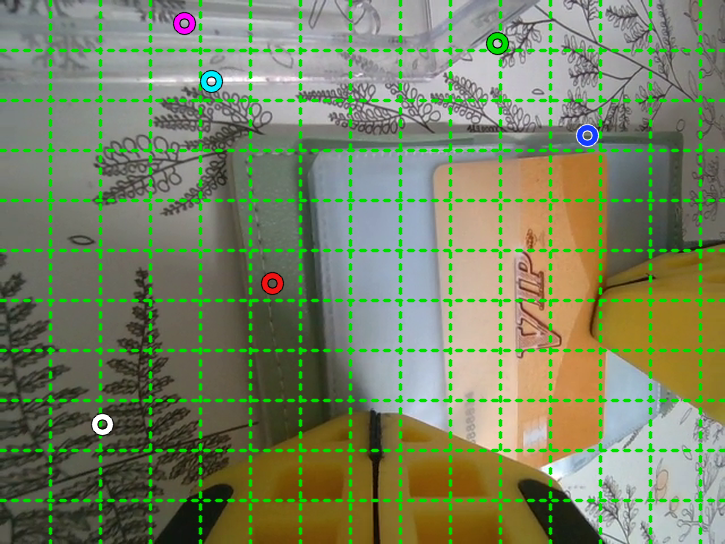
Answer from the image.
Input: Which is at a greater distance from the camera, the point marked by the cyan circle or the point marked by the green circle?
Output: The point marked by the green circle.
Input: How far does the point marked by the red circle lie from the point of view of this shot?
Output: Approx. 8.6 cm.
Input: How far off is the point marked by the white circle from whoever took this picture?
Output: Approx. 7.5 cm.
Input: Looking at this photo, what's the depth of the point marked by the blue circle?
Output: Approx. 13.2 cm.
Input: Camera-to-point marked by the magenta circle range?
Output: Approx. 7.5 cm.
